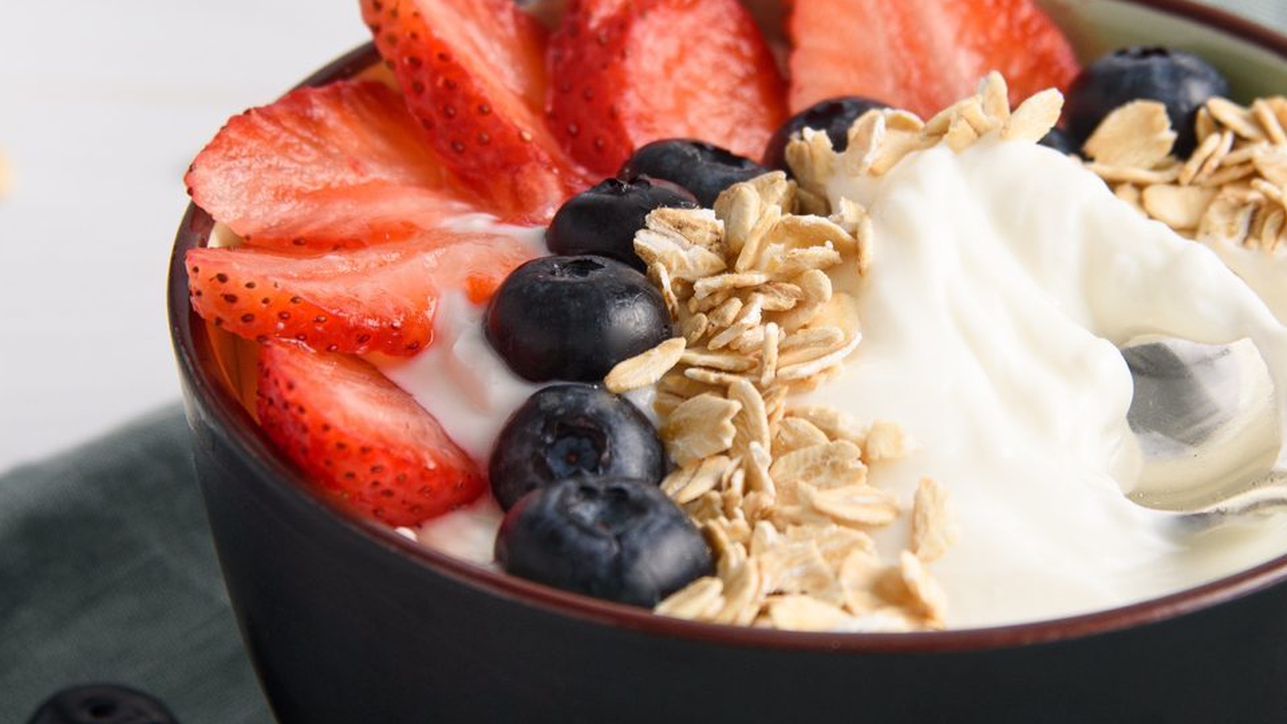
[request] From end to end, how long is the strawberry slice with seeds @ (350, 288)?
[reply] Estimated 1.3 in.
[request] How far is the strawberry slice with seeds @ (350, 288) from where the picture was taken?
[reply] Roughly 14.6 in.
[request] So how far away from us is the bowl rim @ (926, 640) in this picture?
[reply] Roughly 13.0 in from the viewpoint.
